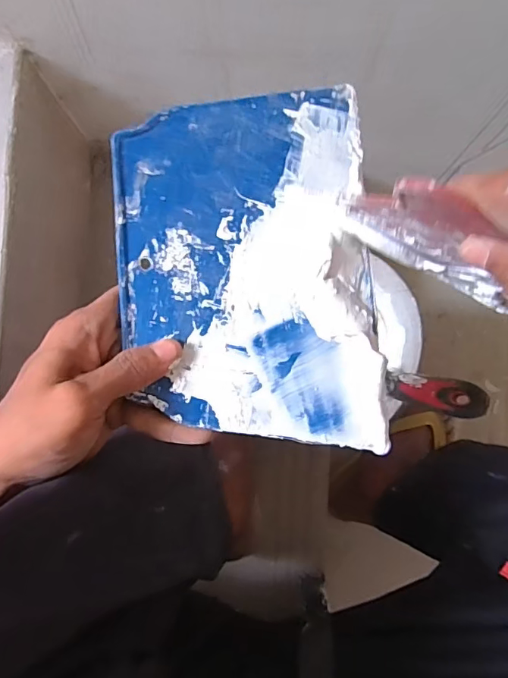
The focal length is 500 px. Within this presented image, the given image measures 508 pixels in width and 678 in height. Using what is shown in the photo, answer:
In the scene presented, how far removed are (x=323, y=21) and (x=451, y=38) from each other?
9.3 cm

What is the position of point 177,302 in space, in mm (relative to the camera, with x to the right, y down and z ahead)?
(-42, -20, 277)

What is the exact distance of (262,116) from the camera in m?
0.298

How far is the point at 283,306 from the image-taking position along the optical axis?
0.951 ft

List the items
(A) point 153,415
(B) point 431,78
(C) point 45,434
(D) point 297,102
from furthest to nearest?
(B) point 431,78 > (D) point 297,102 > (A) point 153,415 > (C) point 45,434

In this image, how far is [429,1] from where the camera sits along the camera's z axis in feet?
1.058

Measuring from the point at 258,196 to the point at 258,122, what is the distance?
4.4cm

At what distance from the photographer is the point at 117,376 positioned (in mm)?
248

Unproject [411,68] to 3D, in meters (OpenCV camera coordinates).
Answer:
(0.125, -0.214, 0.400)

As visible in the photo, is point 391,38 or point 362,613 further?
point 362,613

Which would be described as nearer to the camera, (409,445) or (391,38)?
(391,38)

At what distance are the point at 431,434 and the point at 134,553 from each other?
1.642ft

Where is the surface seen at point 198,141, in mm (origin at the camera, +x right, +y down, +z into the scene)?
(-32, -112, 287)

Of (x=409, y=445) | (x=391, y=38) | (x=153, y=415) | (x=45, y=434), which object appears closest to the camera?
(x=45, y=434)

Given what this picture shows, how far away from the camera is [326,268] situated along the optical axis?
28.6cm

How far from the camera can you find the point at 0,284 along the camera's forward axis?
0.382 m

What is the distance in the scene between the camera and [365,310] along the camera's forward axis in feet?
0.968

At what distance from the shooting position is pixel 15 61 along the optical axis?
0.390 meters

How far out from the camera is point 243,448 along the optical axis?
19.72 inches

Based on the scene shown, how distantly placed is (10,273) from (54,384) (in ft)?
0.627

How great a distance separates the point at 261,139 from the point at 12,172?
0.209 metres

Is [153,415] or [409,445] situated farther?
[409,445]

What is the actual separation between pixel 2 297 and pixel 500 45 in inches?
16.10
